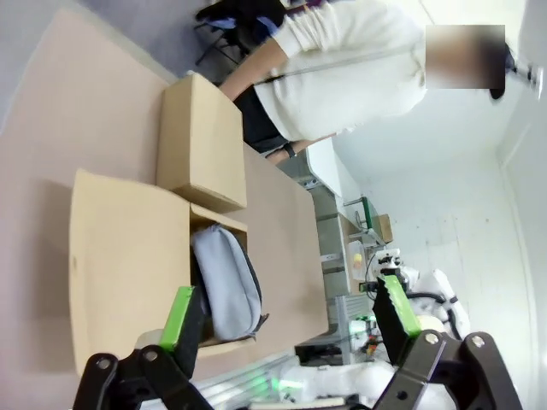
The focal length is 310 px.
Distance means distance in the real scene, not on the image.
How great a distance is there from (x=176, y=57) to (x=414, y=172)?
3273 millimetres

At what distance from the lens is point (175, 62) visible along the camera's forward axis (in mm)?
2068

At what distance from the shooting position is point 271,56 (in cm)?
77.3

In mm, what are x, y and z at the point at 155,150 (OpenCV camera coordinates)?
(-225, -113, 558)

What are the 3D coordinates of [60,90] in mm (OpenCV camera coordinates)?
(-329, -184, 373)

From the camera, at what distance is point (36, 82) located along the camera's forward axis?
332 mm

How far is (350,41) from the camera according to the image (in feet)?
2.422

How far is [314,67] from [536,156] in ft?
10.686

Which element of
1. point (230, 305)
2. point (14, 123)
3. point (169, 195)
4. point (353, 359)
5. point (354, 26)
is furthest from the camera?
point (353, 359)

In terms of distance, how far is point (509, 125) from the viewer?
9.557 feet

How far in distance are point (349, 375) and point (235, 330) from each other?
61.4 cm

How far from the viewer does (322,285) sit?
48.36 inches

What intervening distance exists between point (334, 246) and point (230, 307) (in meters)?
1.593

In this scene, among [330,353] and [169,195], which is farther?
[330,353]

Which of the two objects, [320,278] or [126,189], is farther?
[320,278]

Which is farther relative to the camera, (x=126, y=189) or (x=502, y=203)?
(x=502, y=203)

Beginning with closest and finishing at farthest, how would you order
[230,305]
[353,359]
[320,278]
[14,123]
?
[14,123]
[230,305]
[320,278]
[353,359]

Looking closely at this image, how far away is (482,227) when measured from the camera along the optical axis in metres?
3.273

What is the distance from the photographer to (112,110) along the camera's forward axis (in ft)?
1.547

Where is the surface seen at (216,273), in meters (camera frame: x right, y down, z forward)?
(-0.100, 0.113, 0.533)

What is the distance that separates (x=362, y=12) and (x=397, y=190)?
3571 mm

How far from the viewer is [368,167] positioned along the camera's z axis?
12.773 ft

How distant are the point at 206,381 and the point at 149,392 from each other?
0.739 meters
